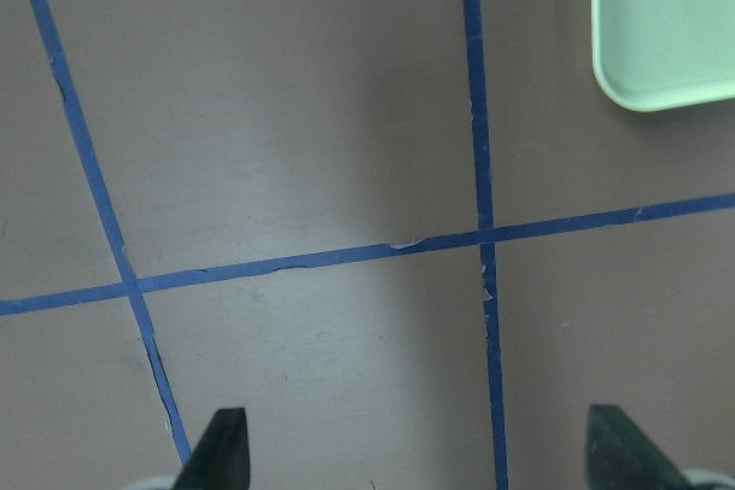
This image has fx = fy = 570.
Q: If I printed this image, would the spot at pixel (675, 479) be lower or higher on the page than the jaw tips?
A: lower
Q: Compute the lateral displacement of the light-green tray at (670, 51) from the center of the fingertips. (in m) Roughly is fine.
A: 0.16 right
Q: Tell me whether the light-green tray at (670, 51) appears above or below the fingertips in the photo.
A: above
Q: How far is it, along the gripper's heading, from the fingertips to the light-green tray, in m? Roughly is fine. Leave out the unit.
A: 0.21
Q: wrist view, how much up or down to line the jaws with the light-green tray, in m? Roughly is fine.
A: 0.14 up
